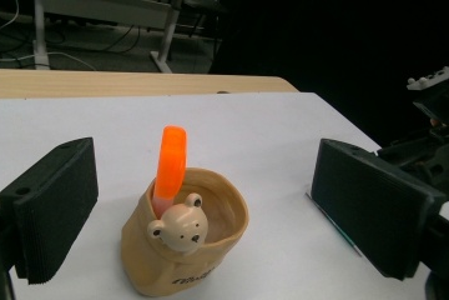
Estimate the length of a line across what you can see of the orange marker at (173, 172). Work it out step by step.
Real size ≈ 1.5 cm
Edge pixels: (157, 169), (183, 174)
Size in pixels = √((183 - 157)² + (174 - 169)²) = 26 px
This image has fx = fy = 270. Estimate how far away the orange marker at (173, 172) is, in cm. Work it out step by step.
Distance = focal length · real size / size in pixels = 270 · 1.5 / 26 = 15.6 cm
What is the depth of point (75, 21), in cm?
182.7
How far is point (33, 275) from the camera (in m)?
0.07
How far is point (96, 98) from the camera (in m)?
0.37
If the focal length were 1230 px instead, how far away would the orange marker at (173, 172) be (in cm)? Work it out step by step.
Distance = focal length · real size / size in pixels = 1230 · 1.5 / 26 = 71.0 cm
